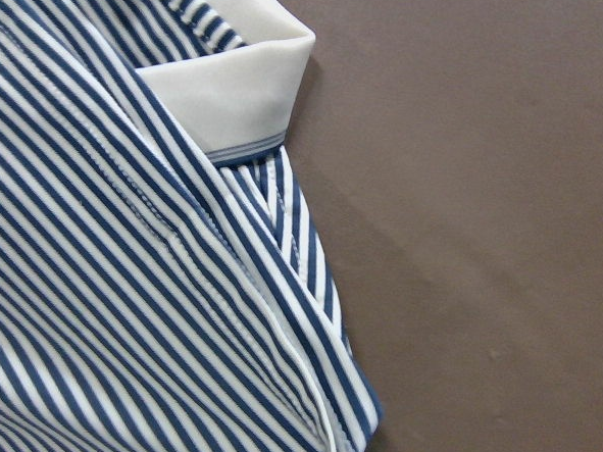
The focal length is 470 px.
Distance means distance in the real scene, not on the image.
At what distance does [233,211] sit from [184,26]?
74 millimetres

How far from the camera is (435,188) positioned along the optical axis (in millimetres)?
180

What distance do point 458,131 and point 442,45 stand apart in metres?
0.03

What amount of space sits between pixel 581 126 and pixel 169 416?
18.5 centimetres

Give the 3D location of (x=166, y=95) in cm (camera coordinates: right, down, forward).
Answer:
(-4.9, -4.7, 17.2)

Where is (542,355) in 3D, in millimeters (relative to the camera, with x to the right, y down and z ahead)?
(91, 49, 178)

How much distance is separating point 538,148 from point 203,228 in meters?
0.13

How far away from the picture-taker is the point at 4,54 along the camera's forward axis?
16.7 centimetres

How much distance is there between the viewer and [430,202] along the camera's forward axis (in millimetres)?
180

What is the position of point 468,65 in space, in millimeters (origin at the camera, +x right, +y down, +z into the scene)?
(63, -61, 179)

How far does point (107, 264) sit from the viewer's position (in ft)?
0.55

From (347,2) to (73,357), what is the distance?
0.17m

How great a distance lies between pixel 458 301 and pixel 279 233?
0.240 ft

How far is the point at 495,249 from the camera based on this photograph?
179 mm

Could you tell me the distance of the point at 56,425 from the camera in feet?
0.55

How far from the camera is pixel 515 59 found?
178 mm

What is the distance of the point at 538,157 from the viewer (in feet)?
0.58

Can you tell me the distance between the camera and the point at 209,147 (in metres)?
0.17
